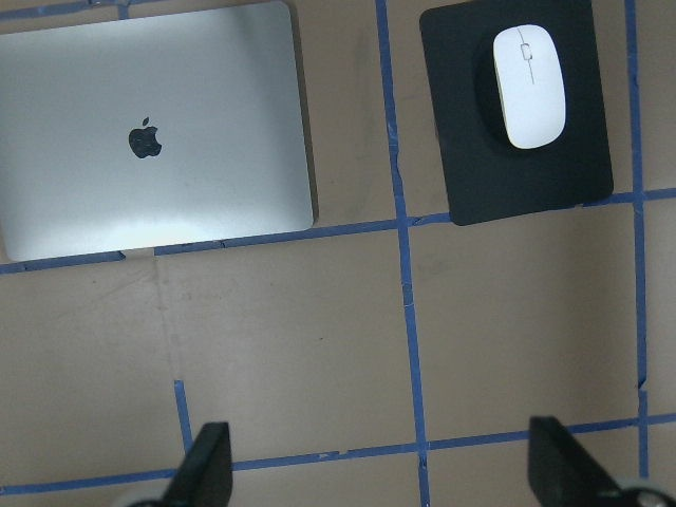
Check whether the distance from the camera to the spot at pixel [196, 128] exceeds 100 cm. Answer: No
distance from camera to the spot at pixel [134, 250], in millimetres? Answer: 490
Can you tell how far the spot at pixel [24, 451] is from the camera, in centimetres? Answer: 51.9
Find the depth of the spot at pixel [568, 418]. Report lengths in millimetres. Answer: 522
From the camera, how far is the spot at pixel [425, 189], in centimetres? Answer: 48.7
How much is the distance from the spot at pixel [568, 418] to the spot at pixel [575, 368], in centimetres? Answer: 5.7
